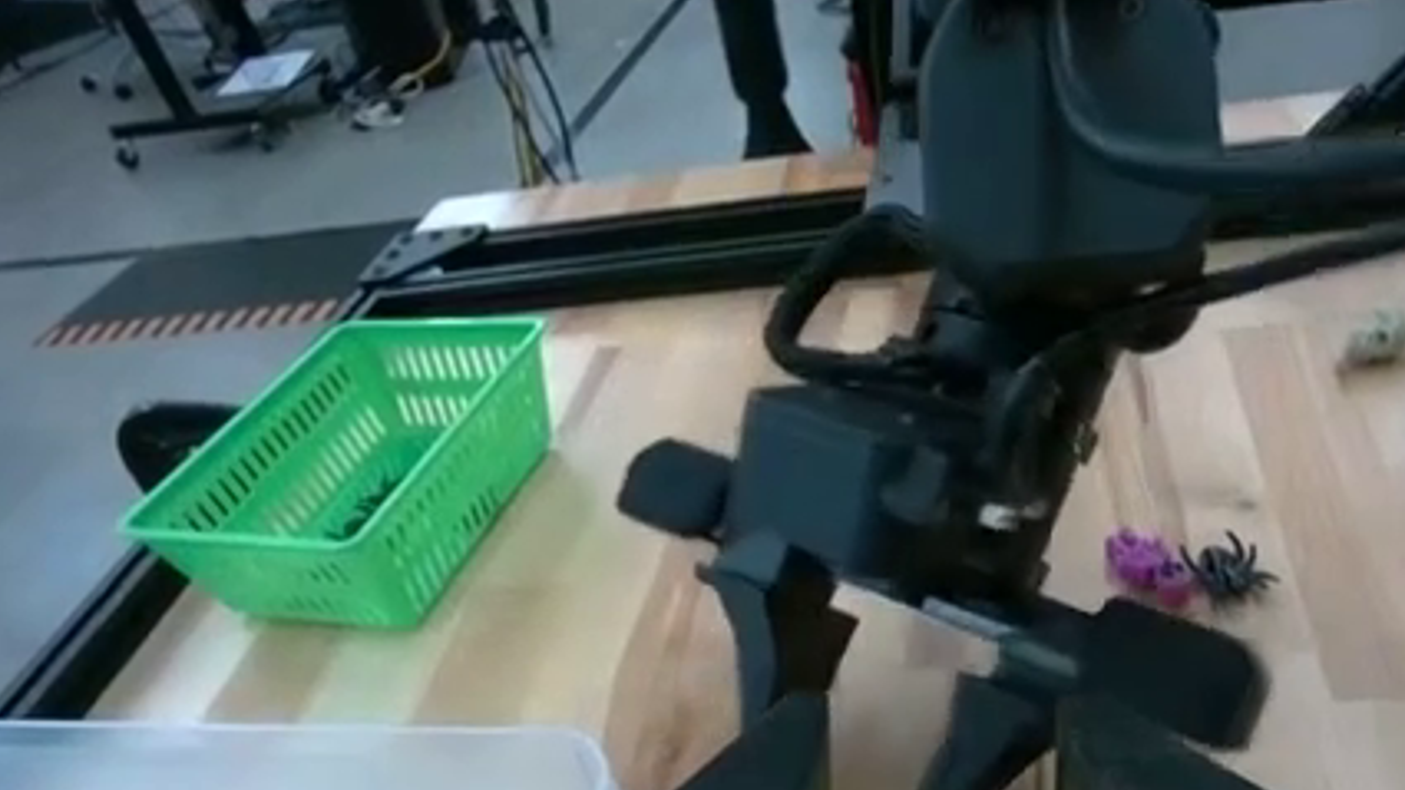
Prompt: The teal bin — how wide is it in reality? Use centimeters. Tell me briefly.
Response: It's about 16.5 centimetres across.

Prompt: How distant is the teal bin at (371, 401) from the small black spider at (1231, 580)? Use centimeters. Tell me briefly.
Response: It comes to 39.4 centimetres.

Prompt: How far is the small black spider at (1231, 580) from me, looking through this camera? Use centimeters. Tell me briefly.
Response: 35.9 centimetres from the camera.

